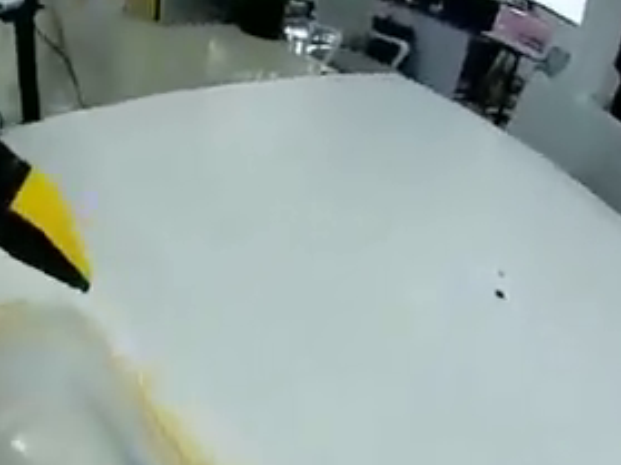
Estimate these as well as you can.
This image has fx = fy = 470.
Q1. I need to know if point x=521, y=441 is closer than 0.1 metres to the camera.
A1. No.

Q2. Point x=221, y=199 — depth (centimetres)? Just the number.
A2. 43.1

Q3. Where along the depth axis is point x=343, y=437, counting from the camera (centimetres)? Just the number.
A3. 25.9

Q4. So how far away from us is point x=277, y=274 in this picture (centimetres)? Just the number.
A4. 36.1

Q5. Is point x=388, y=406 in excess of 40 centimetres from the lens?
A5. No.

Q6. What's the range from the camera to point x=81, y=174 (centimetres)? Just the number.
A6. 41.5

